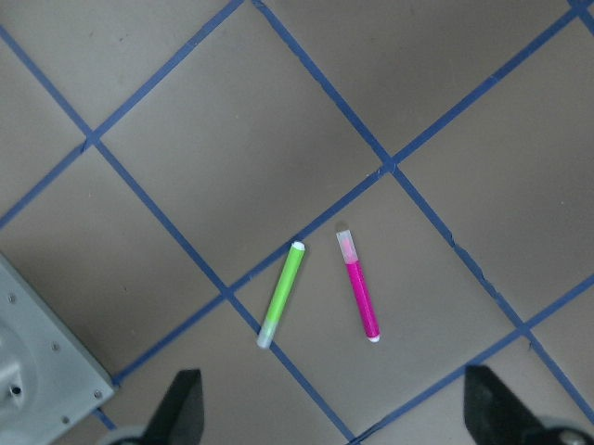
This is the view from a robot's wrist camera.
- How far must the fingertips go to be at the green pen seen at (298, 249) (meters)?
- approximately 0.322 m
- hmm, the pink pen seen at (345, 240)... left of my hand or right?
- right
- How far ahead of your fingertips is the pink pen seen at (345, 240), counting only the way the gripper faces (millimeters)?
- approximately 321 mm
